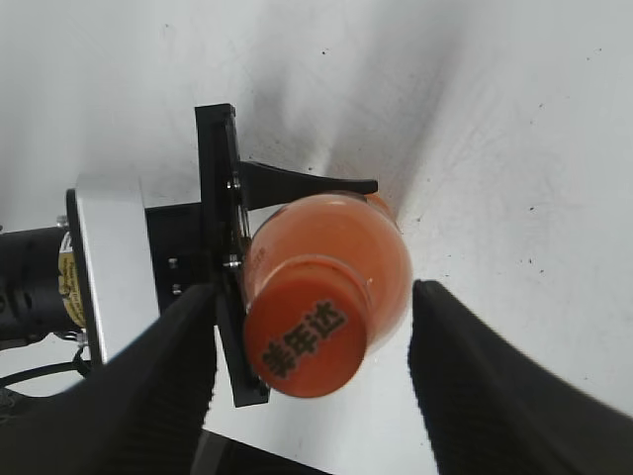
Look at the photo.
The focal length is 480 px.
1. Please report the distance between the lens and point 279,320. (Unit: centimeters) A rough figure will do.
11cm
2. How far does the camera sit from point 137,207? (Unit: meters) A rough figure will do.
0.17m
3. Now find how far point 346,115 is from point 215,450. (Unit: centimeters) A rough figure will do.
28cm
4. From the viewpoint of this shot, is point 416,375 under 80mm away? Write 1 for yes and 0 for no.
0
